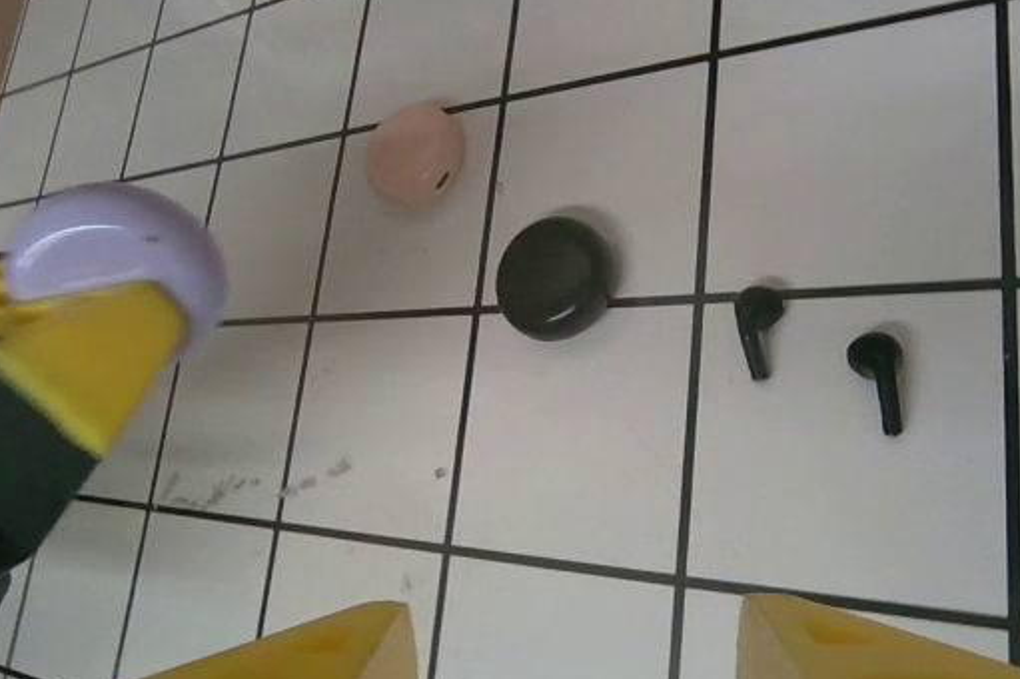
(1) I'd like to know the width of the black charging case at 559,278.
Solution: roughly 4.8 centimeters
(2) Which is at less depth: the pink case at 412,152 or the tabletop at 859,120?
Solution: the tabletop
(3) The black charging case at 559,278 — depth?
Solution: roughly 29.8 centimeters
